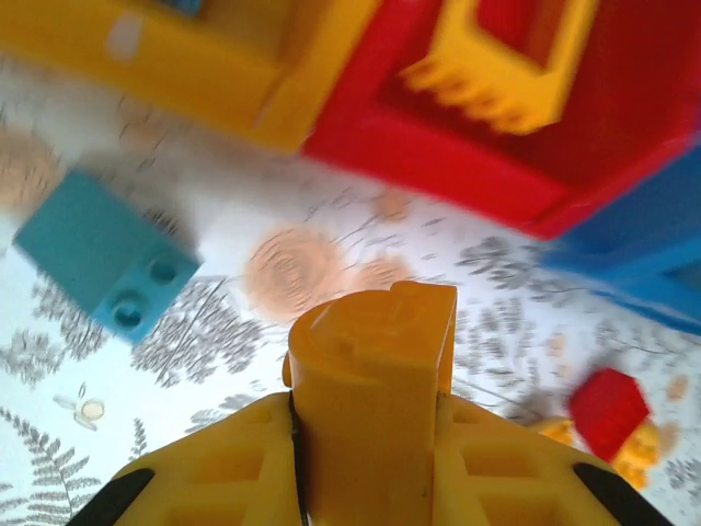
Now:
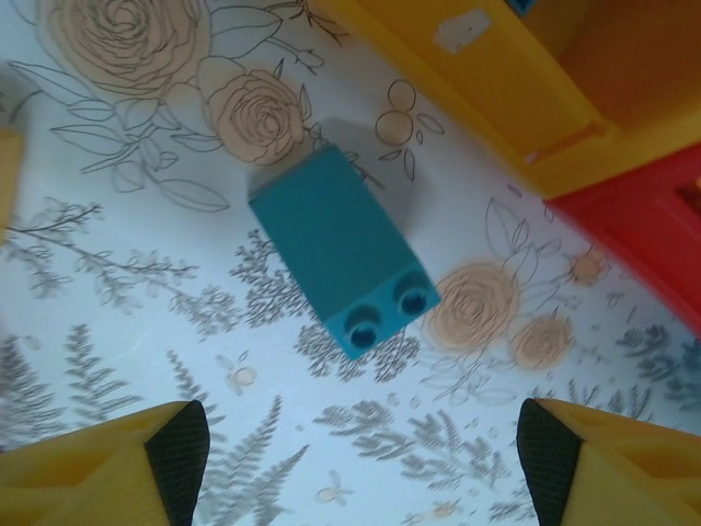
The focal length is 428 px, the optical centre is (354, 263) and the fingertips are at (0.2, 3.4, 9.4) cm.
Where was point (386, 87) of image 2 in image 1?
[114, 107]
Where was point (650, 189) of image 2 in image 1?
[355, 105]
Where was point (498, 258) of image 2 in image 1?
[297, 223]
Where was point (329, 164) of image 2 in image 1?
[73, 187]
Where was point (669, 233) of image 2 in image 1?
[393, 138]
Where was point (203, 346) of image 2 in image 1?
[35, 394]
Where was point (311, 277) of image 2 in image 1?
[75, 283]
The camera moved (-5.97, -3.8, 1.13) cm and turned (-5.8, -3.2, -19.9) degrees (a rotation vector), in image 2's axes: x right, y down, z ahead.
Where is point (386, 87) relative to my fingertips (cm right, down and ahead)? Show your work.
Same point in image 1: (114, 107)
Lens distortion: small
Without the rotation = (114, 107) rotated by (5.8, 3.2, 19.9) degrees = (208, -10)
Shift in x = 208 - 386 = -178 px
Pixels from centre = 208 - 354 = -146 px
Depth = (focal length * move right - pixels from centre * move ahead) / shift = (428 * (-5.97) - (-146) * 1.13) / (-178) = (-2555.16 - (-164.98)) / (-178) = -2390.18 / (-178) = 13.4 cm
Right of the camera = (x - centre x) * depth / focal length = (386 - 354) * 13.4 / 428 = 1.0 cm
Down from the camera = (y - centre y) * depth / focal length = (87 - 263) * 13.4 / 428 = -5.5 cm
From the fingertips = (right, down, depth) - fingertips = (1.0, -5.5, 13.4) - (0.2, 3.4, 9.4) = (0.8, -8.9, 4.0) cm
Between the fingers? no
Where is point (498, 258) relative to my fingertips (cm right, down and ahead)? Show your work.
Same point in image 1: (297, 223)
Lens distortion: small
Without the rotation = (297, 223) rotated by (5.8, 3.2, 19.9) degrees = (345, 167)
Shift in x = 345 - 498 = -153 px
Pixels from centre = 345 - 354 = -9 px
Depth = (focal length * move right - pixels from centre * move ahead) / shift = (428 * (-5.97) - (-9) * 1.13) / (-153) = (-2555.16 - (-10.17)) / (-153) = -2544.99 / (-153) = 16.6 cm
Right of the camera = (x - centre x) * depth / focal length = (498 - 354) * 16.6 / 428 = 5.6 cm
Down from the camera = (y - centre y) * depth / focal length = (258 - 263) * 16.6 / 428 = -0.2 cm
From the fingertips = (right, down, depth) - fingertips = (5.6, -0.2, 16.6) - (0.2, 3.4, 9.4) = (5.4, -3.6, 7.2) cm
Between the fingers? no
